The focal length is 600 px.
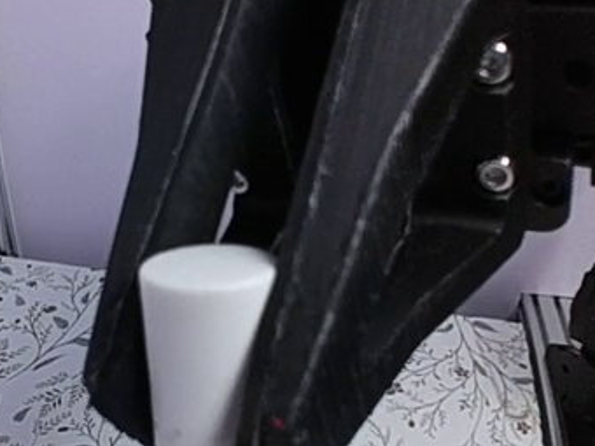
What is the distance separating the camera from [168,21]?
9.1 centimetres

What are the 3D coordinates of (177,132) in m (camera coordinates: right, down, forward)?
(-0.016, -0.012, 0.077)

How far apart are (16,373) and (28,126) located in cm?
36.4

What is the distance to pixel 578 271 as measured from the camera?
27.35 inches

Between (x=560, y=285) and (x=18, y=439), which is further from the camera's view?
(x=560, y=285)

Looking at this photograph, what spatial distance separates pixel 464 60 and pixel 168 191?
0.04m

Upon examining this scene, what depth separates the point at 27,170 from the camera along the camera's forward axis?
0.78 metres

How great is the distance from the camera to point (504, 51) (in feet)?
0.27

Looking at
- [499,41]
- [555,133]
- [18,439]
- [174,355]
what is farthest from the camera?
[18,439]

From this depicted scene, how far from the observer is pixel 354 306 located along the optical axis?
0.204ft

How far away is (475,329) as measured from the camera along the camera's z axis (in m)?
0.64

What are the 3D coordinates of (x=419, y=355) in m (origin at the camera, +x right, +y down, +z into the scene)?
(0.126, 0.134, 0.592)

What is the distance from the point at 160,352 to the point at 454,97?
0.05 meters

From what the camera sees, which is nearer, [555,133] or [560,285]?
[555,133]

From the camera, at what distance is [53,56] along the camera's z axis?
70.0 cm

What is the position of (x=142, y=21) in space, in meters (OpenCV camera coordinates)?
(-0.178, -0.240, 0.661)

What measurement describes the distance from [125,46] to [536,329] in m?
0.58

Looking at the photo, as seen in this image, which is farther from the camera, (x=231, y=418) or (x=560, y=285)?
(x=560, y=285)

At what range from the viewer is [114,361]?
6.5cm

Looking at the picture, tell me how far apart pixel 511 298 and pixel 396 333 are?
70.6 cm

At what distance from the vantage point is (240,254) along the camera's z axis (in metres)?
0.07

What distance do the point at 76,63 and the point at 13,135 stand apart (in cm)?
15.3

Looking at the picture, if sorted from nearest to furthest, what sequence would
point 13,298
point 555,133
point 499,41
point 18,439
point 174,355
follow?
1. point 174,355
2. point 499,41
3. point 555,133
4. point 18,439
5. point 13,298
